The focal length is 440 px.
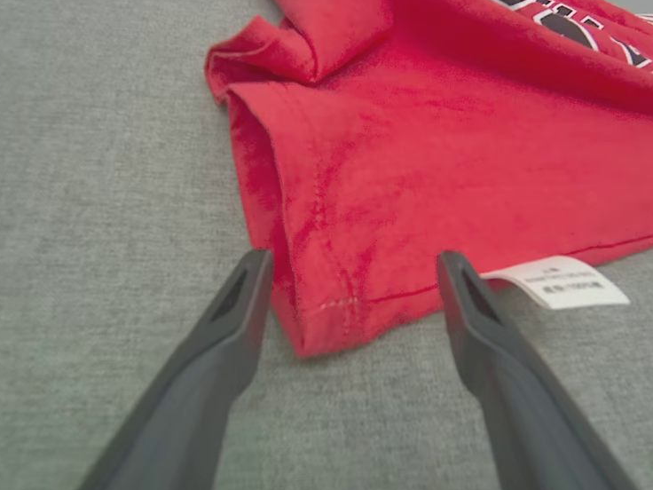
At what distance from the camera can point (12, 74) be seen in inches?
6.38

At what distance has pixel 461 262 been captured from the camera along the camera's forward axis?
0.095 m

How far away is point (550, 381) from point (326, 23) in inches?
5.82

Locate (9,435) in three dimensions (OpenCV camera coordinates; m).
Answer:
(-0.068, 0.041, 0.098)

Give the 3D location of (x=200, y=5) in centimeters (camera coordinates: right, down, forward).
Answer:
(-6.0, -11.5, 21.0)

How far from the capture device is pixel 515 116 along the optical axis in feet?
0.598

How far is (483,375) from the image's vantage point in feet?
0.247

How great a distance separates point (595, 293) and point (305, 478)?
0.267 feet

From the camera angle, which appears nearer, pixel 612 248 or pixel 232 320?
pixel 232 320

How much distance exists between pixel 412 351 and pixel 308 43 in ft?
0.374

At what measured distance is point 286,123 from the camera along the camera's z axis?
0.435ft

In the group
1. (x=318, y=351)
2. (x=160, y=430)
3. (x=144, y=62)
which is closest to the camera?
(x=160, y=430)

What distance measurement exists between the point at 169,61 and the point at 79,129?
4.9 centimetres

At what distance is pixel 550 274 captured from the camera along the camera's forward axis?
109mm

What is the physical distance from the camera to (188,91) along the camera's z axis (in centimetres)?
16.7

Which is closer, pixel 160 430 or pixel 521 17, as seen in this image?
pixel 160 430

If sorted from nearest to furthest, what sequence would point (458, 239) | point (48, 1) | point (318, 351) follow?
1. point (318, 351)
2. point (458, 239)
3. point (48, 1)

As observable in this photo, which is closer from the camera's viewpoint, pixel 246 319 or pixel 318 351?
pixel 246 319

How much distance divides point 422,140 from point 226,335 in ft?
0.378

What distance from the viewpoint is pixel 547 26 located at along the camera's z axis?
19.7 centimetres

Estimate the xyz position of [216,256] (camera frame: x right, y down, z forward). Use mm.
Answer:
(-31, 3, 127)

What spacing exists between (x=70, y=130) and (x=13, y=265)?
0.052 m

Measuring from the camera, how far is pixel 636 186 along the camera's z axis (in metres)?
0.161
